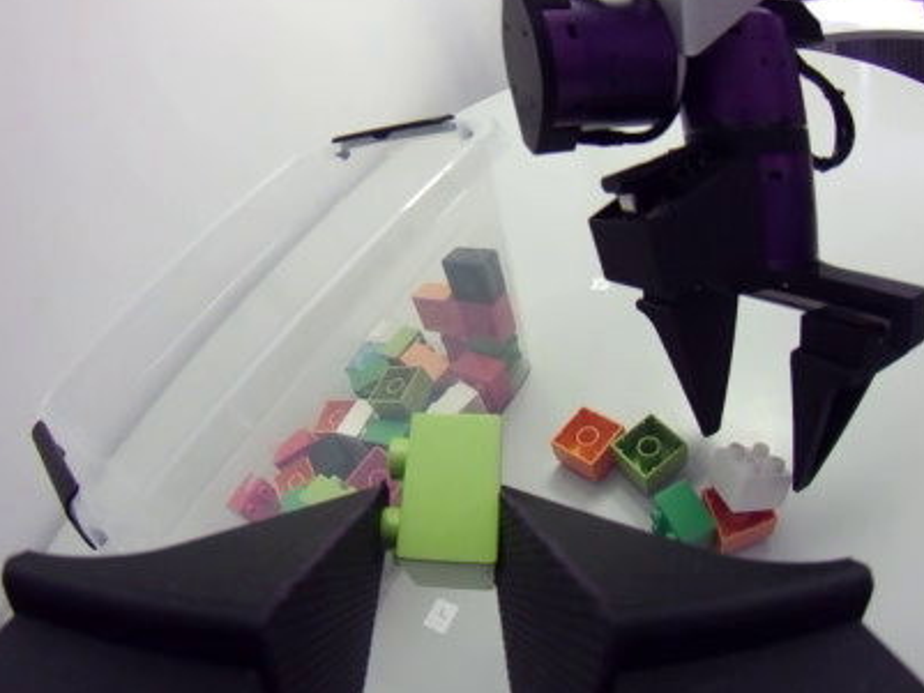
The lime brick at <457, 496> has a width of 2.0 centimetres.
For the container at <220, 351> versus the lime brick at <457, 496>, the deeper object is the container.
